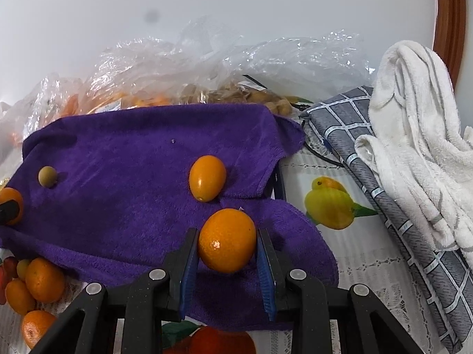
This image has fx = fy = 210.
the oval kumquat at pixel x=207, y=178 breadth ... 31 mm
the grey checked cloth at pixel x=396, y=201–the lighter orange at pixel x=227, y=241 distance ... 152 mm
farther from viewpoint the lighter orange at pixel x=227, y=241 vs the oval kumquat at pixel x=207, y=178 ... The oval kumquat
